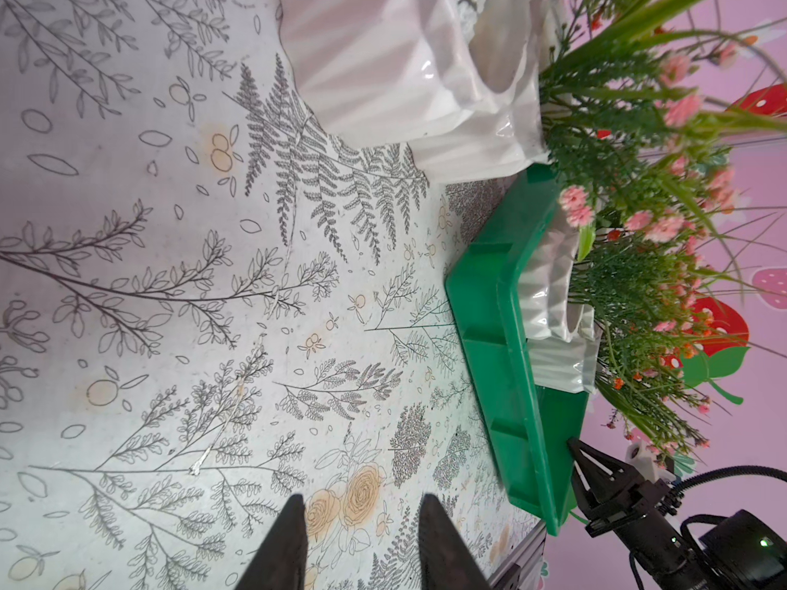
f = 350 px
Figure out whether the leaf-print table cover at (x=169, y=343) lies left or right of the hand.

Left

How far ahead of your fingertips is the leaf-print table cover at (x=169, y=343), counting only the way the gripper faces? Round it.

About 0.05 metres

